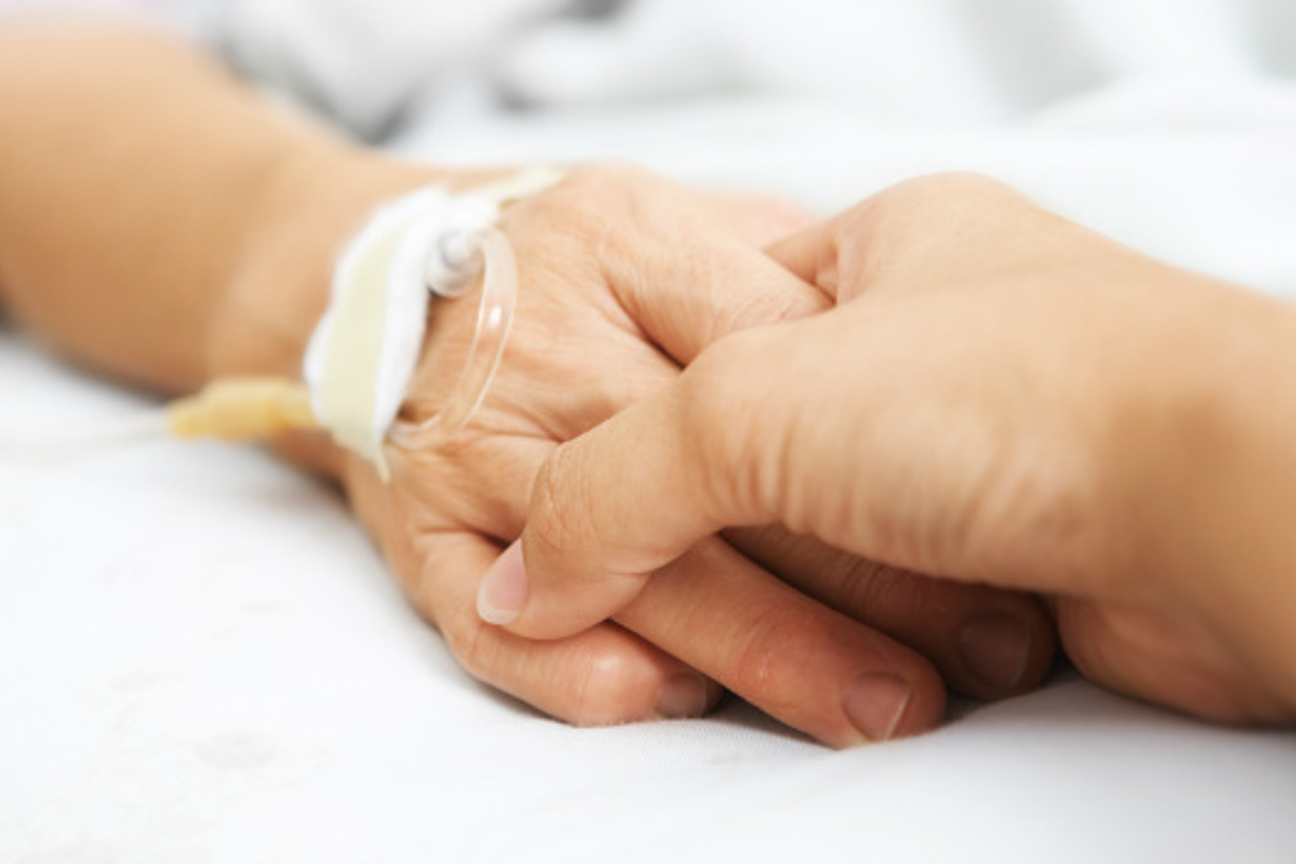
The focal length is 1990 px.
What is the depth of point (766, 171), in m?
0.397
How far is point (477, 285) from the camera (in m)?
0.365
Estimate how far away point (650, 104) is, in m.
0.481
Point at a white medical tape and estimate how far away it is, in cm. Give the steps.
Location: (398, 307)
Opposite edges: (332, 433), (524, 171)
Apparent size = sqrt((524 - 332)^2 + (433 - 171)^2) = 325 px
Physical size ≈ 6.0 cm
Distance = focal length * physical size / apparent size = 1990 * 6.0 / 325 = 36.7 cm
